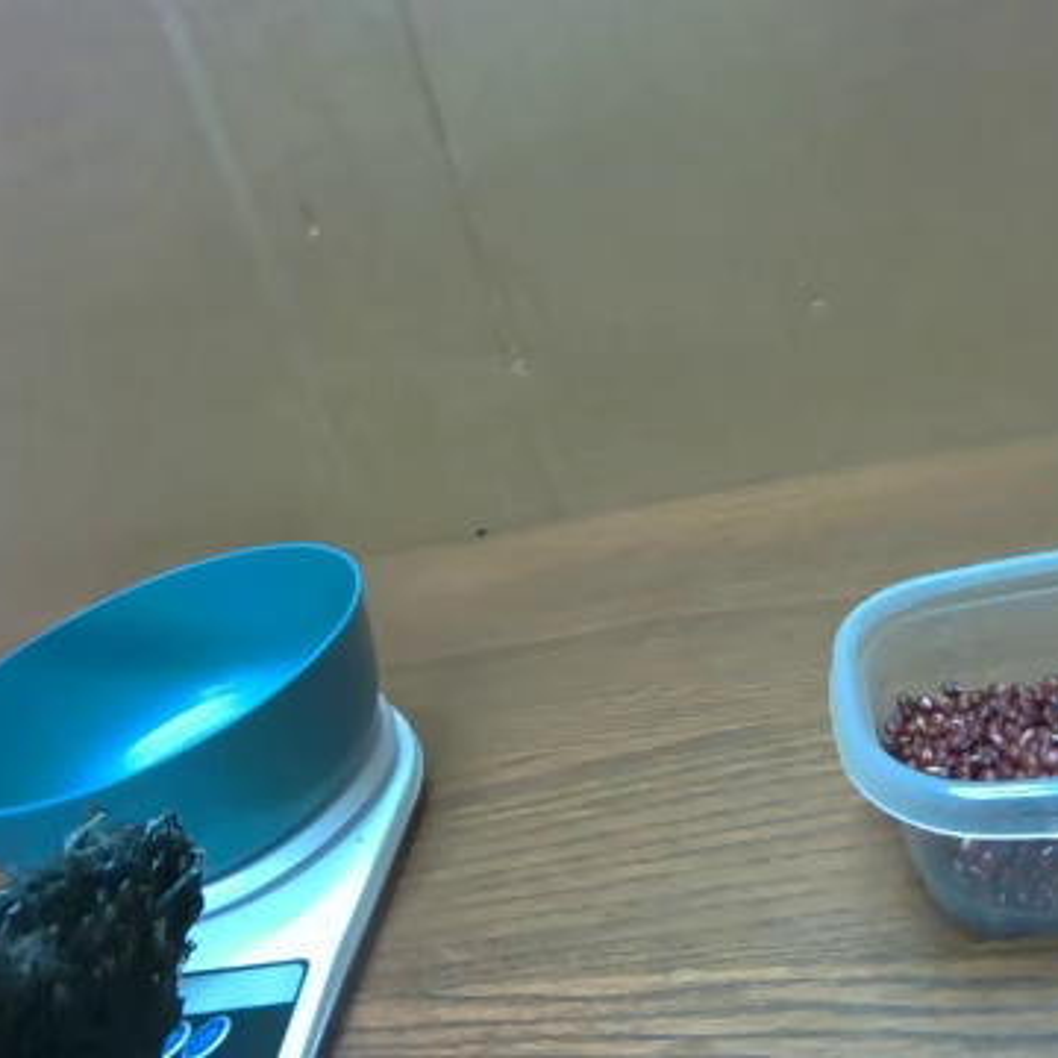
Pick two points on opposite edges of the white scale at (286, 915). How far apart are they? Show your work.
True size ≈ 4.9 cm
Opposite edges: (246, 867), (371, 919)
Size in the image = √((371 - 246)² + (919 - 867)²) = 135 px
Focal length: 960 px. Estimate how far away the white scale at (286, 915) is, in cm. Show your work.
Distance = focal length · true size / size in the image = 960 · 4.9 / 135 = 34.8 cm
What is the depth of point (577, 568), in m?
0.576
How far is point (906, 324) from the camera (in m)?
0.568
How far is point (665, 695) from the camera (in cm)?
44.1
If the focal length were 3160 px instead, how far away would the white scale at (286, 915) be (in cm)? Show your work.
Distance = focal length · true size / size in the image = 3160 · 4.9 / 135 = 114.7 cm
